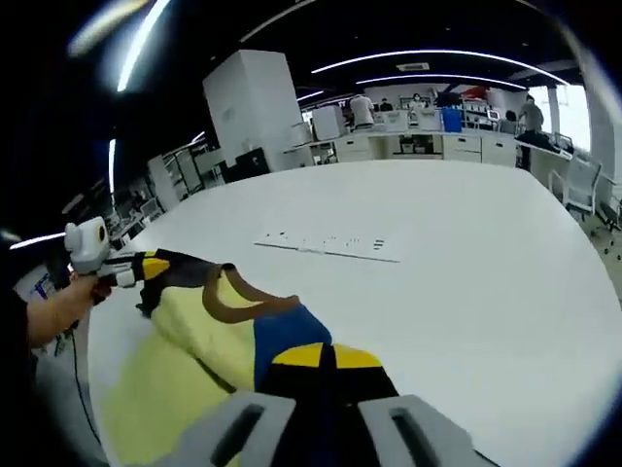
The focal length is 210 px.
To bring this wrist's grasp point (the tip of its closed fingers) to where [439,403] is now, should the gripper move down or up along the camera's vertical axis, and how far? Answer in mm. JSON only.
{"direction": "down", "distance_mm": 69}

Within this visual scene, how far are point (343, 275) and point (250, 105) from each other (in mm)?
2854

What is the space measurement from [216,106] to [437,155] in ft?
13.579

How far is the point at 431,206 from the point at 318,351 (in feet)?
1.241

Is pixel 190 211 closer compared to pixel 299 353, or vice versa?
pixel 299 353

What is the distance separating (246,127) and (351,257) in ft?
9.402

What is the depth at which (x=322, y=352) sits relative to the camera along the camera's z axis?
3.83 inches

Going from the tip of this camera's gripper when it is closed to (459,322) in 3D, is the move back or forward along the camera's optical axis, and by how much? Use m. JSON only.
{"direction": "forward", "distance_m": 0.038}

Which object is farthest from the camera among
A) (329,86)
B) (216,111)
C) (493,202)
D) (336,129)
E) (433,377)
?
(329,86)

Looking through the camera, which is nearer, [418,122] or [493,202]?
[493,202]

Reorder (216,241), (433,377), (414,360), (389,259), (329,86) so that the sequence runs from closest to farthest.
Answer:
(433,377) < (414,360) < (389,259) < (216,241) < (329,86)

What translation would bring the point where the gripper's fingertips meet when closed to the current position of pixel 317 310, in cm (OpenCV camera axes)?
(-1.8, 1.7, 10.5)

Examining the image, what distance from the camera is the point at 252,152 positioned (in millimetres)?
2316

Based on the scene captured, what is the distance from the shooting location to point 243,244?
0.424 metres

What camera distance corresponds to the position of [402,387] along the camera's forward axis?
0.135 metres

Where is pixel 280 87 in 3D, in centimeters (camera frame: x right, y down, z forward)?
(-64.1, -245.9, 233.7)

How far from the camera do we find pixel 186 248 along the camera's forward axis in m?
0.514

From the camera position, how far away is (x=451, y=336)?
158 mm

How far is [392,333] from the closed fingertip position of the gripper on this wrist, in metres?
0.085

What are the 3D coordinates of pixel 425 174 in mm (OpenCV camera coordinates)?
(308, -225, 532)

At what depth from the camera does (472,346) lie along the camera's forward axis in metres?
0.139

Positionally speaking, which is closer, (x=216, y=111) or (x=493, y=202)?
(x=493, y=202)

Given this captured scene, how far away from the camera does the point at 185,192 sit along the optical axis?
4919 mm

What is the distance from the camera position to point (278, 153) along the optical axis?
8.406 feet

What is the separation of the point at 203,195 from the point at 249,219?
109.6cm

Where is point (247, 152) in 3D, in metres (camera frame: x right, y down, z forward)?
(-1.070, -1.382, 2.540)

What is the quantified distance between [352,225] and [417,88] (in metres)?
6.403
